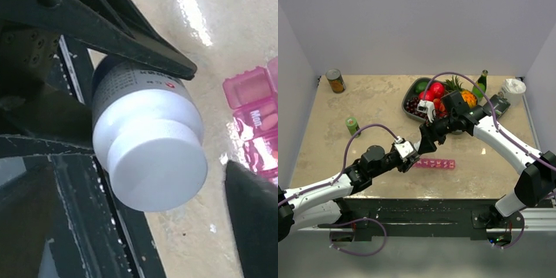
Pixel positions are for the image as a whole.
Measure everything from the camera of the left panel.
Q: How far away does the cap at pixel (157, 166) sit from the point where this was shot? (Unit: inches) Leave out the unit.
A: 5
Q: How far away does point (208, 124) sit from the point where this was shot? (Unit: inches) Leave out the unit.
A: 13
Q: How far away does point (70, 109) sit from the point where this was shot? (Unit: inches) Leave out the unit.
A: 8
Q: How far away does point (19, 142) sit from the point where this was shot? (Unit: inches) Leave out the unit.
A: 6
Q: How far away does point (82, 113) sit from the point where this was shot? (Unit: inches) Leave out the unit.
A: 8
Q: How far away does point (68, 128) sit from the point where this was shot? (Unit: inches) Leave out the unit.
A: 7
